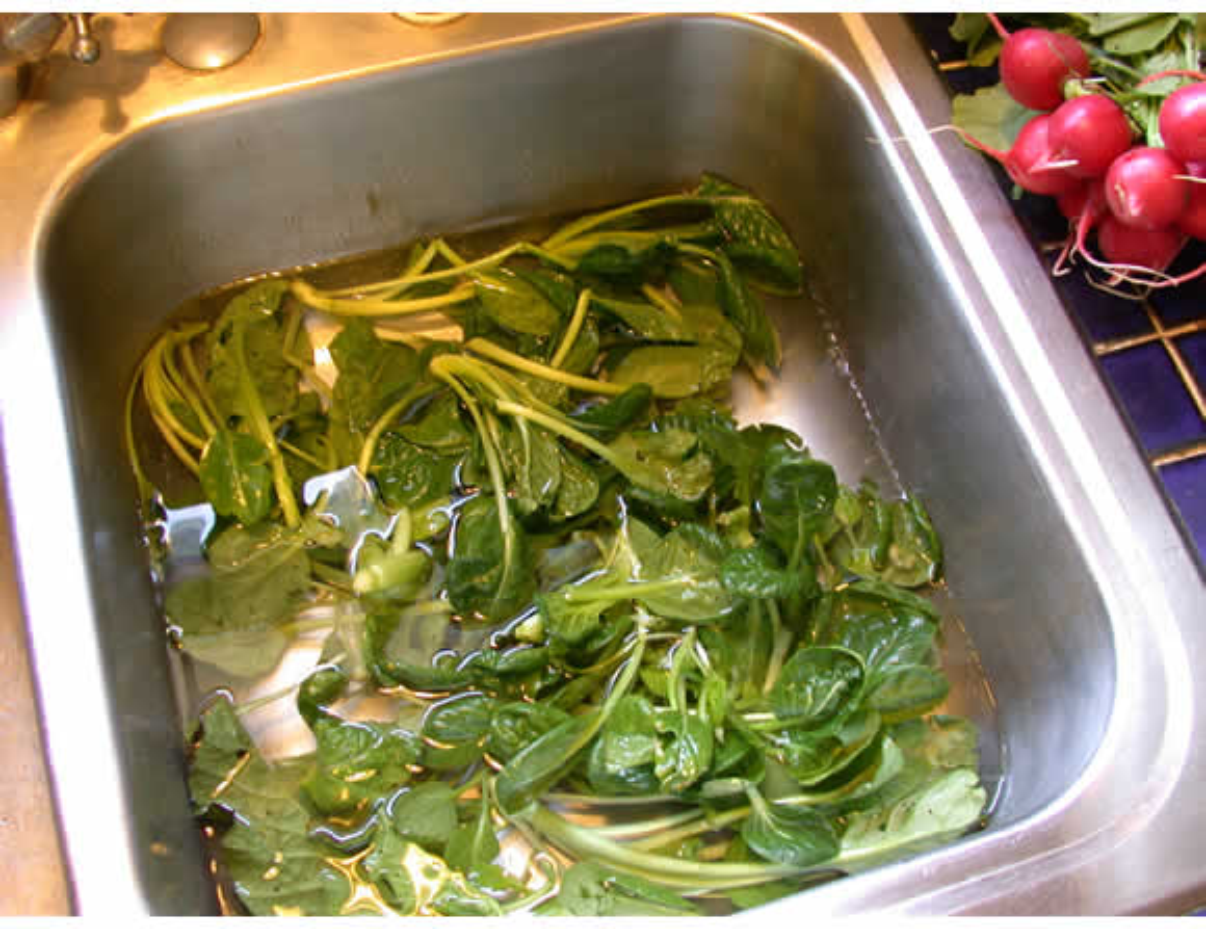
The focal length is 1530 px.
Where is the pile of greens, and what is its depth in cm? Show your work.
Pixel: (552, 589)
Endpoints: (134, 395), (982, 788)
Apparent size = sqrt((982 - 134)**2 + (788 - 395)**2) = 935 px
Actual size ~ 38.0 cm
Depth = focal length * actual size / apparent size = 1530 * 38.0 / 935 = 62.2 cm
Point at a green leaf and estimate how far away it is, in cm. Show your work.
Pixel: (263, 824)
Endpoints: (204, 711), (315, 915)
Apparent size = sqrt((315 - 204)**2 + (915 - 711)**2) = 232 px
Actual size ~ 8.9 cm
Depth = focal length * actual size / apparent size = 1530 * 8.9 / 232 = 58.7 cm
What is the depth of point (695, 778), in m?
0.560
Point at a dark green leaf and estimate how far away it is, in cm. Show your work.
Pixel: (254, 354)
Endpoints: (244, 418), (256, 283)
Apparent size = sqrt((256 - 244)**2 + (418 - 283)**2) = 136 px
Actual size ~ 5.9 cm
Depth = focal length * actual size / apparent size = 1530 * 5.9 / 136 = 66.4 cm
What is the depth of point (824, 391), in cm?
71.0
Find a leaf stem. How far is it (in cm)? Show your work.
Pixel: (265, 431)
Endpoints: (236, 321), (296, 526)
Apparent size = sqrt((296 - 236)**2 + (526 - 321)**2) = 214 px
Actual size ~ 9.1 cm
Depth = focal length * actual size / apparent size = 1530 * 9.1 / 214 = 65.1 cm
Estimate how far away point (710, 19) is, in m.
0.657
